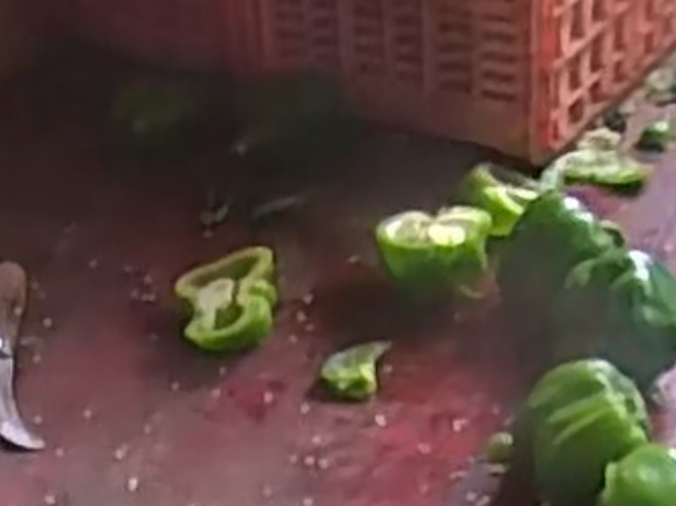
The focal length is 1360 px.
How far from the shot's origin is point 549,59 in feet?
3.51

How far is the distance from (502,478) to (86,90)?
64.7 cm

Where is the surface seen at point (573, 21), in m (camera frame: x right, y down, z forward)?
(0.184, -0.182, 1.094)

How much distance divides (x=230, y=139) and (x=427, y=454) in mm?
412

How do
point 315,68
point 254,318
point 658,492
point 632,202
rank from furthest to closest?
point 315,68, point 632,202, point 254,318, point 658,492

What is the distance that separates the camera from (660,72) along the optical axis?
1252mm

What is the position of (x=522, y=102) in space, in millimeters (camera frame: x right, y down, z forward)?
(143, -117, 1076)

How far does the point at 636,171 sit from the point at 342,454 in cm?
41.1

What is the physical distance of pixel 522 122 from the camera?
108.5cm

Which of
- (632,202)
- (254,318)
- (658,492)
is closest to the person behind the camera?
(658,492)

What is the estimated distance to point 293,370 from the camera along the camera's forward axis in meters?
0.92

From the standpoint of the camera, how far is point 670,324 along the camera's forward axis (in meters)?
0.84

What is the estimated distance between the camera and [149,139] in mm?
1171

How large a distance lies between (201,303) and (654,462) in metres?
0.35

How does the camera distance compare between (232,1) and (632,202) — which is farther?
(232,1)

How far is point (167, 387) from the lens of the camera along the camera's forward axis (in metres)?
0.90

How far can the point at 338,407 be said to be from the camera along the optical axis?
87.6 cm

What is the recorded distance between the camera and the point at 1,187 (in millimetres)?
1153

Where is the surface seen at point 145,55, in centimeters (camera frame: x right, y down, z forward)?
(-18.8, -19.2, 131.6)

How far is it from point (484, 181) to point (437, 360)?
0.19 m

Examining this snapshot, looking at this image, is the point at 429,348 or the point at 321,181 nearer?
the point at 429,348

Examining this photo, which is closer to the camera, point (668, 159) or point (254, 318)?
point (254, 318)

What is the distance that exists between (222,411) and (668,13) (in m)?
0.62
